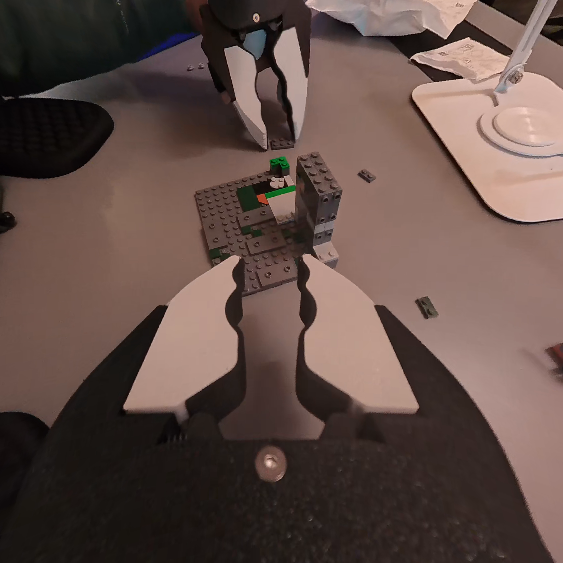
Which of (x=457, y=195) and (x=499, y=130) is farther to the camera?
(x=499, y=130)

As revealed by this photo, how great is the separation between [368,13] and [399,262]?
403 mm

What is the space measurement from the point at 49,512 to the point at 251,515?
1.40 inches

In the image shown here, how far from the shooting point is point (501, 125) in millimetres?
283

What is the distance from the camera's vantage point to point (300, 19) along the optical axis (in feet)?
0.79

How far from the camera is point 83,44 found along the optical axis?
28.4 cm

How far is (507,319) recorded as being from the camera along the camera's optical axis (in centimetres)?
20.0

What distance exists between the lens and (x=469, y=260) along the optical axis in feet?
0.73

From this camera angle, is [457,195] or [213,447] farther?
[457,195]

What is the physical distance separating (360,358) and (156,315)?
66mm

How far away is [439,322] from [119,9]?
43.4cm

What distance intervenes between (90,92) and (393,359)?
20.59 inches

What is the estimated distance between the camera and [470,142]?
0.28 m

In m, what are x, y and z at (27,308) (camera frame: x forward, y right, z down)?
(0.214, -0.212, 0.022)

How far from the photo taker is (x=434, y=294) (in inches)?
8.28

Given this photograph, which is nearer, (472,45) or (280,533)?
(280,533)

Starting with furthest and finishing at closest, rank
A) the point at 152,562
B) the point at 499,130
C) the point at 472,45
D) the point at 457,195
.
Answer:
the point at 472,45 > the point at 499,130 > the point at 457,195 > the point at 152,562

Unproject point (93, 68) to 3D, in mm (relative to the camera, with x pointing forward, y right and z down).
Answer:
(310, -230, -260)

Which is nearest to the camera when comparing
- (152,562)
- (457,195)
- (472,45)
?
(152,562)

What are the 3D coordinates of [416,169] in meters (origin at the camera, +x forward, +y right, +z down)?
(0.274, 0.137, -0.114)

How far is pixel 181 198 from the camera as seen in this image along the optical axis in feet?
0.88

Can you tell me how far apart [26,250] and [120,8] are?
0.27m

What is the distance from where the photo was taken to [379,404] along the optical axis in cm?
6.5
